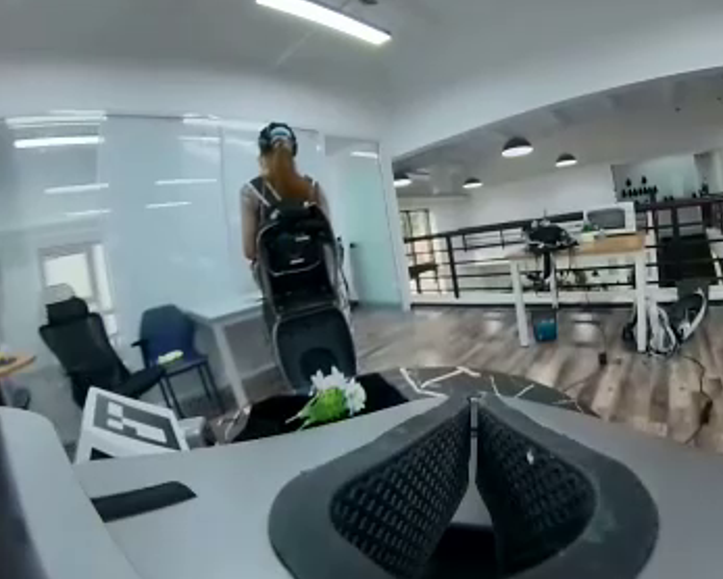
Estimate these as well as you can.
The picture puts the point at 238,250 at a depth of 9.9 ft.
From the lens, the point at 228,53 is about 9.0 ft away.
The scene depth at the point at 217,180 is 9.4 ft.
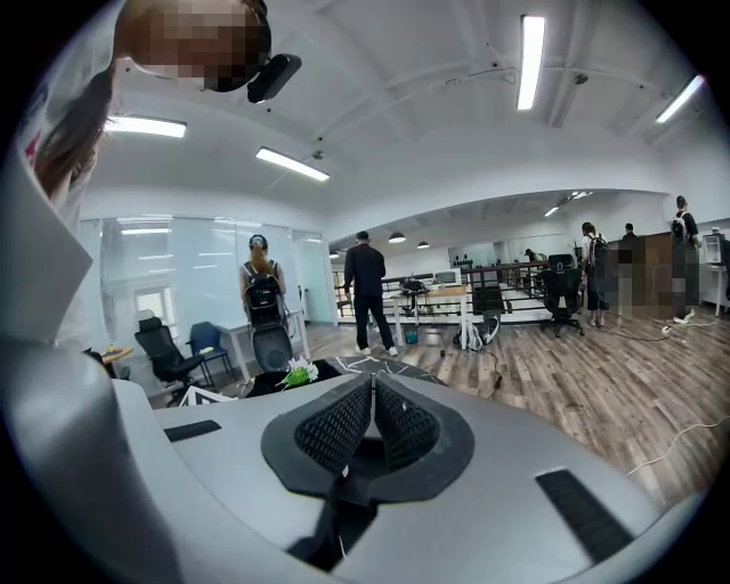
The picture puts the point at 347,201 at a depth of 12.3 ft.
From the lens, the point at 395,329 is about 11.1 ft away.
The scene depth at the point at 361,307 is 7.6 ft.
